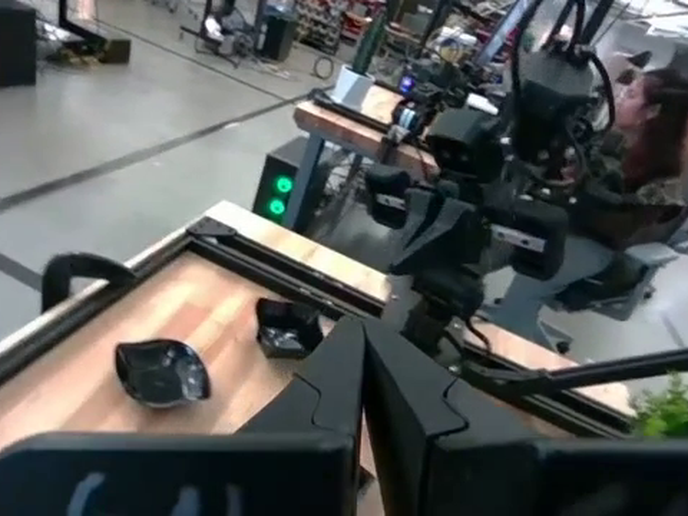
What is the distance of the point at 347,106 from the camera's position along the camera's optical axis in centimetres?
177.7

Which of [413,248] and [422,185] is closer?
[413,248]

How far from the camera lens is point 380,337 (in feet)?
0.307

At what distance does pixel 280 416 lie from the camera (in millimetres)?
61

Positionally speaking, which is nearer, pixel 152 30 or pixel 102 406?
pixel 102 406

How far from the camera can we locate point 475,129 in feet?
1.205

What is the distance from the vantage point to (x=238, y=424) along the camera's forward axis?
18.45 inches

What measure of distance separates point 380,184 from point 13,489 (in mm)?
422

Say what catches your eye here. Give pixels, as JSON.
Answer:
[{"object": "person", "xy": [645, 129]}]

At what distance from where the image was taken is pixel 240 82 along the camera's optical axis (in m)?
4.836

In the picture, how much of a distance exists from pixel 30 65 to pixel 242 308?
3.323m

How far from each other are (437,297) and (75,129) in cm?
292.3

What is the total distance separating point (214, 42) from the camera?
531.1 cm

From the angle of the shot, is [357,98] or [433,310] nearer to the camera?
[433,310]

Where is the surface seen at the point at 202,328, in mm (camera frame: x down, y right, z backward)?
(87, -173, -562)

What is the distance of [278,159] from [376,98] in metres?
0.513

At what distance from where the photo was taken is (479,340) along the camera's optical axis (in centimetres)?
71.7

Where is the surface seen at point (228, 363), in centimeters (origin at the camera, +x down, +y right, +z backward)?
(12.2, -13.4, -53.4)
